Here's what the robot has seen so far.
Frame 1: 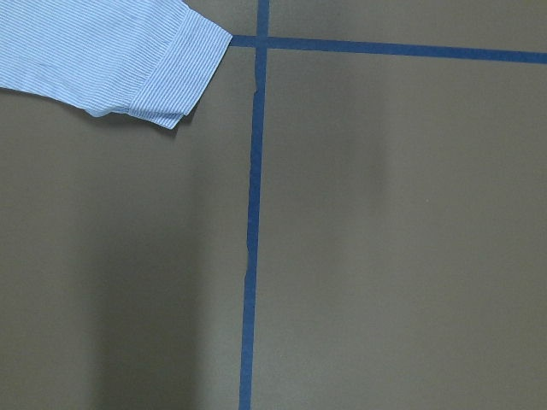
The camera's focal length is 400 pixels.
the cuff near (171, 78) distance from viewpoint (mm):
341
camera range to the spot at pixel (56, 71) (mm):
341
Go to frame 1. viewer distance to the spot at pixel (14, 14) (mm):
341
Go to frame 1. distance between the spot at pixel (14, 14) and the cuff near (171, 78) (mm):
147
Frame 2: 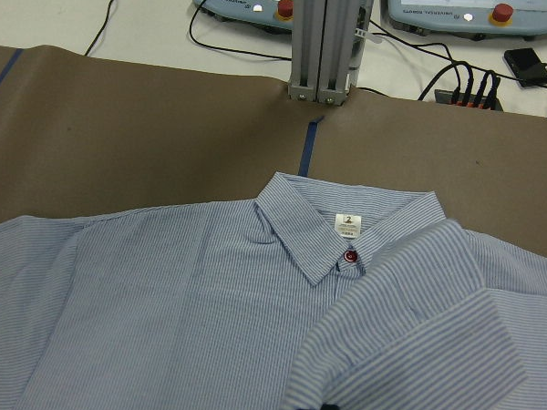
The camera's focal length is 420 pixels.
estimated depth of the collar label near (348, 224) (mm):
424
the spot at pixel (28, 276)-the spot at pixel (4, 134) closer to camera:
spot at pixel (28, 276)
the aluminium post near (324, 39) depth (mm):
419
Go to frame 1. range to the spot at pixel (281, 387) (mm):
342
